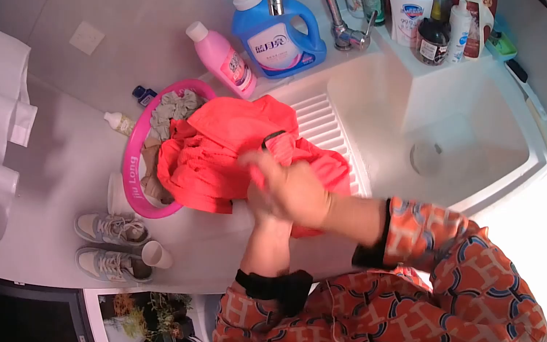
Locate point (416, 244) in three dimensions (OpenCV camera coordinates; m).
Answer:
(0.168, 0.087, 0.212)

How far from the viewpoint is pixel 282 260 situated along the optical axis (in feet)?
1.016

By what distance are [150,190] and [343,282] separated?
1.680ft

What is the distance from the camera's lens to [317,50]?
1.528 ft

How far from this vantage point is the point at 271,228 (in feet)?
0.999

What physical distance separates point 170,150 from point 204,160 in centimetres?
17.9

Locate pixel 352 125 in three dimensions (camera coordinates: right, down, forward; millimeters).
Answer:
(219, -126, 585)

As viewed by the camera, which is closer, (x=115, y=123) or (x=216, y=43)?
(x=216, y=43)

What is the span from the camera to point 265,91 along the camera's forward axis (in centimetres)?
55.1

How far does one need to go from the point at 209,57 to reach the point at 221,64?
0.035 meters

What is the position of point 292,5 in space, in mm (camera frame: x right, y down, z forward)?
(41, -334, 361)

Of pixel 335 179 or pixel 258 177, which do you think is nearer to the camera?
pixel 258 177

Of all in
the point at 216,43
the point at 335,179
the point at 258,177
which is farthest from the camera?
the point at 216,43

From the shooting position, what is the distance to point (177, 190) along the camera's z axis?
0.404 meters

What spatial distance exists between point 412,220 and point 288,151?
0.213 m

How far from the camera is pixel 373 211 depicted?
250 millimetres

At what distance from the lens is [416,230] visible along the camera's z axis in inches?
8.60

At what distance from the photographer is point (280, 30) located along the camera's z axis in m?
0.395

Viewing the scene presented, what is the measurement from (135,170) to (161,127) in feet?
0.479

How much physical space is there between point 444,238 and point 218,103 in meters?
0.450

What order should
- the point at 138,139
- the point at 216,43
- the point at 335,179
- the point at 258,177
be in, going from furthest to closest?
the point at 138,139 > the point at 216,43 > the point at 335,179 > the point at 258,177

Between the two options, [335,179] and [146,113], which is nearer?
[335,179]

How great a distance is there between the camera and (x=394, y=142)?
552mm
